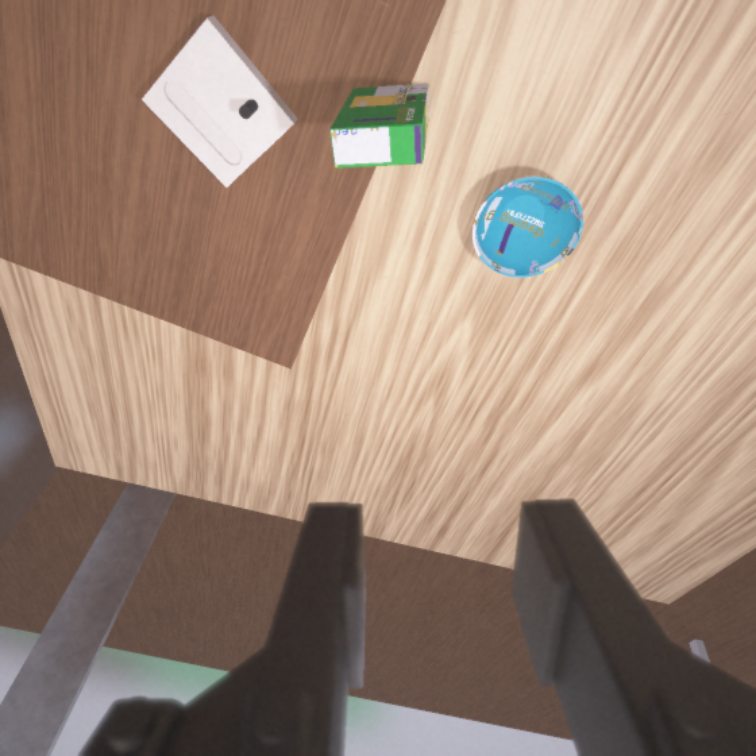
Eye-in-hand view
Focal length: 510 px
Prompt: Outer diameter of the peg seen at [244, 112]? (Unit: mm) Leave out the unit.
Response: 9

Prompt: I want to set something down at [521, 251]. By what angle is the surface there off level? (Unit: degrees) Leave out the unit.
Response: 42

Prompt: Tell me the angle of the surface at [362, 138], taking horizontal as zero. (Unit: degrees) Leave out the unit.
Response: 0

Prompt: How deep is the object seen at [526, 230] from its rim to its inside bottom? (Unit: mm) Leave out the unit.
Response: 29

